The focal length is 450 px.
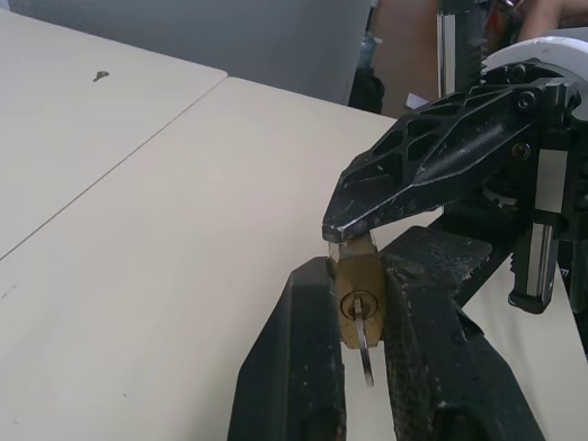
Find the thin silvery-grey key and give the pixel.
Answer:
[363, 352]

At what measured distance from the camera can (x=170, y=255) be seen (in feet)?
0.996

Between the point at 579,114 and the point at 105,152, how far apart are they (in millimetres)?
363

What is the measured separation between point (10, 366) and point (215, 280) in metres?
0.117

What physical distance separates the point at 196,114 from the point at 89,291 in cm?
25.7

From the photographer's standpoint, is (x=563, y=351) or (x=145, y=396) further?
(x=563, y=351)

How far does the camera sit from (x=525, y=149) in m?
0.128

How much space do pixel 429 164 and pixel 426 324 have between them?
44mm

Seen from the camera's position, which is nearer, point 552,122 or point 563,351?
point 552,122

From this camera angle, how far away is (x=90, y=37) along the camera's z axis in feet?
1.993

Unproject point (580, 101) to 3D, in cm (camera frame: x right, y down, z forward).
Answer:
(8.5, -3.5, 12.6)

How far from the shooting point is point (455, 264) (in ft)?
0.389

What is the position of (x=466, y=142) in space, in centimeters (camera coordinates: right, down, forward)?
(4.3, -2.0, 11.0)

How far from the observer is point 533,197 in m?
0.133

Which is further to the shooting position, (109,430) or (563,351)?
(563,351)

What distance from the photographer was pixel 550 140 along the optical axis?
0.123 meters

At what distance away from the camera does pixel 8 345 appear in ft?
0.773

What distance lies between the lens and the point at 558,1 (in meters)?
0.668
